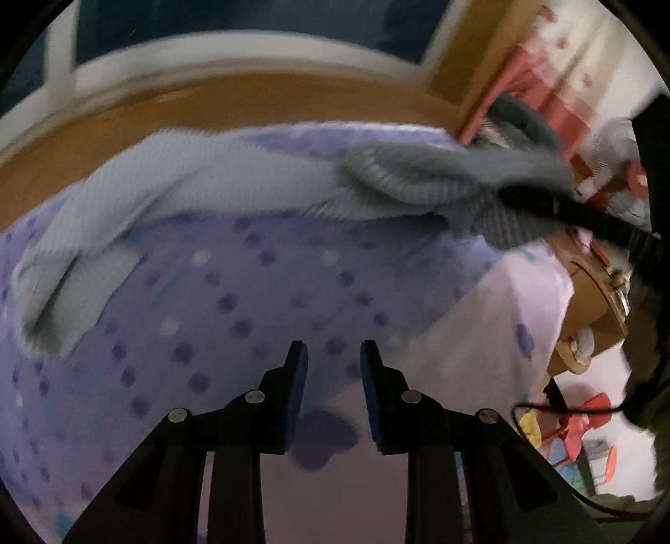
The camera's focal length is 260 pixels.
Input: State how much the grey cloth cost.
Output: I can't tell the grey cloth's price from a photo.
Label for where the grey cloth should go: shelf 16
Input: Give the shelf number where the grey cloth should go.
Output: Shelf 16
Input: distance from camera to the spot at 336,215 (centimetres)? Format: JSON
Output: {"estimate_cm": 22.7}
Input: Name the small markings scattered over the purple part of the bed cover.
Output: Dark and light spots
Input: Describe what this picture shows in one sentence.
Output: A black gripper is over a bed with a purple and pink patterned cover, while a grey ribbed cloth is stretched across it and held at the right by another black gripper, with a window behind and clutter on the floor.
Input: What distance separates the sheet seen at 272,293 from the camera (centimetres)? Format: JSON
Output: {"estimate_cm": 17.4}
